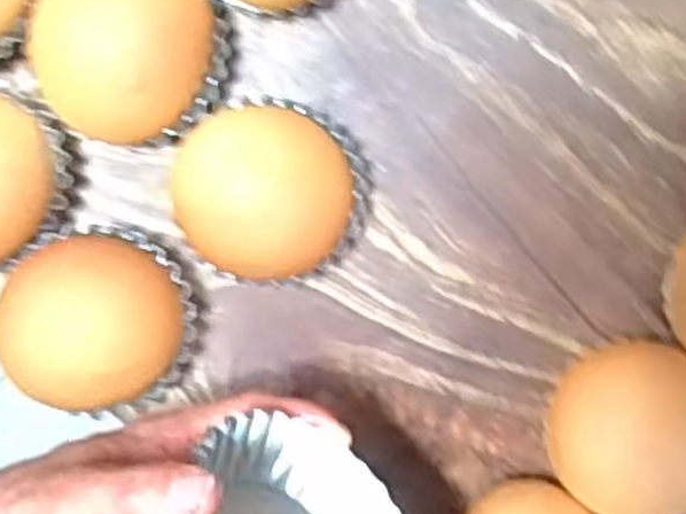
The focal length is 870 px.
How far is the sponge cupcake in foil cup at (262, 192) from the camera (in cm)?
45.9
